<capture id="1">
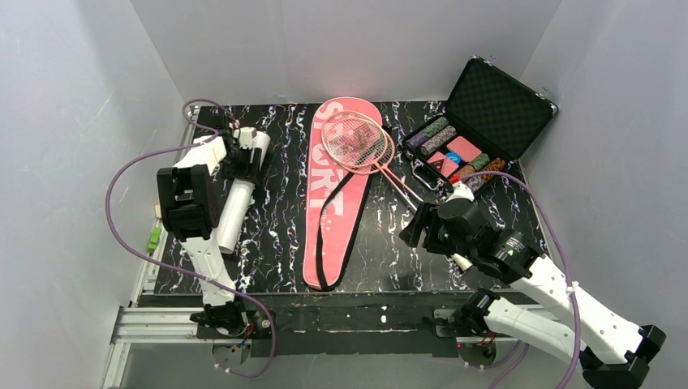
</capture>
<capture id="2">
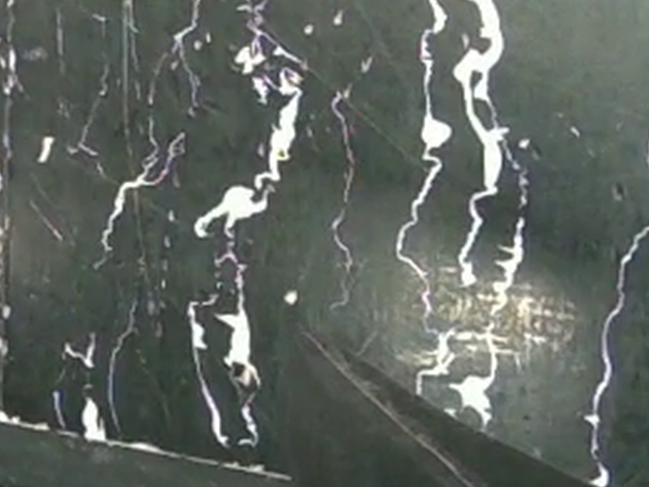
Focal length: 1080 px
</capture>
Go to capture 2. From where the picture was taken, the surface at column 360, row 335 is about 30.9 cm away.
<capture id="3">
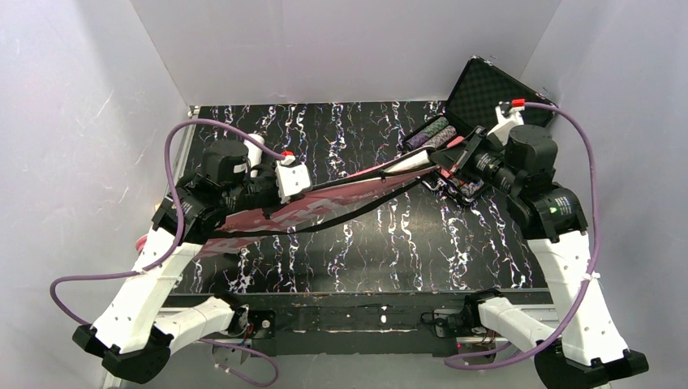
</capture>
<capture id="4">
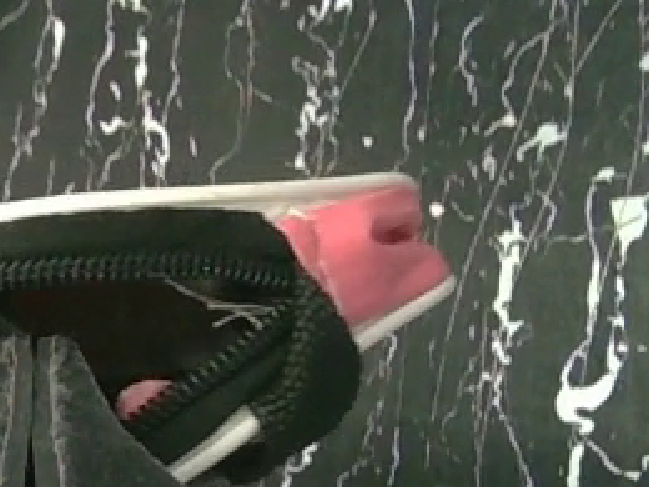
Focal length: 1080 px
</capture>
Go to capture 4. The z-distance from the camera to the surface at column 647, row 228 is 46.6 cm.
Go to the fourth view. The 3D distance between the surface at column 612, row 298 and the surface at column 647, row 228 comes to 3.0 cm.
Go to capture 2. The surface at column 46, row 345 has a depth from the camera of 33.3 cm.
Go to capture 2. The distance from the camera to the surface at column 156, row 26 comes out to 30.8 cm.
